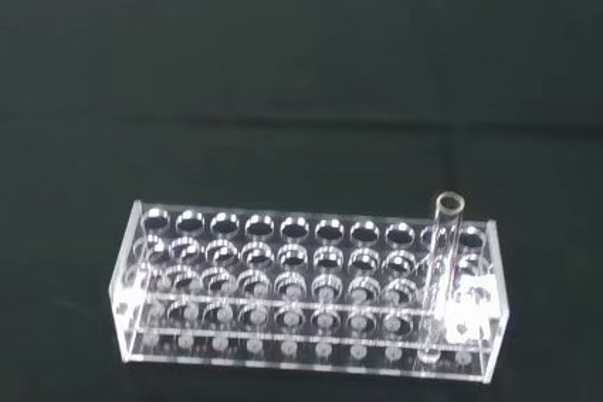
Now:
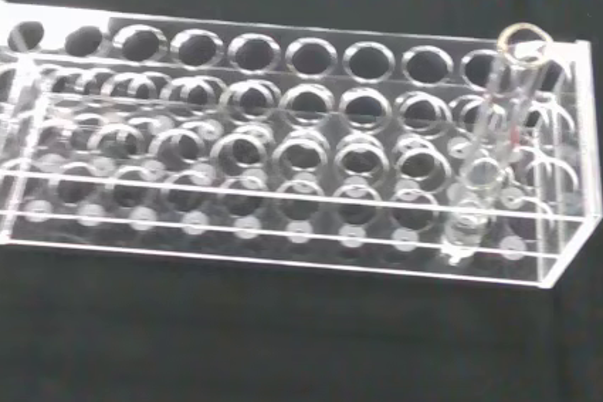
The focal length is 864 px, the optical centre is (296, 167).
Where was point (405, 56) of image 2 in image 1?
[386, 230]
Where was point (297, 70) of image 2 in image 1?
[320, 238]
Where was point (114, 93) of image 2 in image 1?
[204, 258]
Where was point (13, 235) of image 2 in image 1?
[141, 352]
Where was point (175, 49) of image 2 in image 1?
[245, 228]
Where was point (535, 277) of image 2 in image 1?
[480, 372]
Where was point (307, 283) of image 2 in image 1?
[331, 379]
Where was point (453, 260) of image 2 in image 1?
[425, 358]
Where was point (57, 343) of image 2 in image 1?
out of view
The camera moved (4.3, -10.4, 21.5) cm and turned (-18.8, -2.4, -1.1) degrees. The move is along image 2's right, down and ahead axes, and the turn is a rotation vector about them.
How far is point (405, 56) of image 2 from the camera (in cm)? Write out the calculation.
Match in image 1: (386, 230)
Lens distortion: small
Corrected for the turn = (386, 230) rotated by (18.8, 2.4, 1.1) degrees = (428, -57)
Parallax in y = -57 - 56 = -113 px
Pixels from centre = -57 - 167 = -224 px
Depth = (focal length * move down - pixels from centre * move ahead) / parallax = (864 * (-10.4) - (-224) * 21.5) / (-113) = (-8985.6 - (-4816)) / (-113) = -4169.6 / (-113) = 36.9 cm
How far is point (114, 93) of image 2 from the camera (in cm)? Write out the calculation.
Match in image 1: (204, 258)
Lens distortion: small
Corrected for the turn = (204, 258) rotated by (18.8, 2.4, 1.1) degrees = (240, -30)
Parallax in x = 240 - 114 = 126 px
Pixels from centre = 240 - 296 = -56 px
Depth = (focal length * move right - pixels from centre * move ahead) / parallax = (864 * 4.3 - (-56) * 21.5) / 126 = (3715.2 - (-1204)) / 126 = 4919.2 / 126 = 39.0 cm
